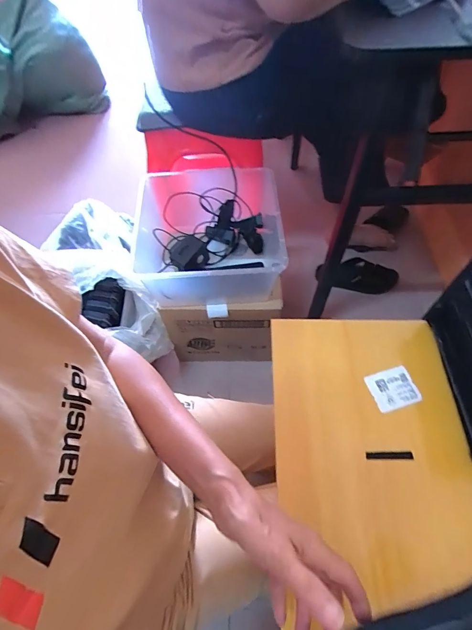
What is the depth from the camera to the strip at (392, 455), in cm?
41.0
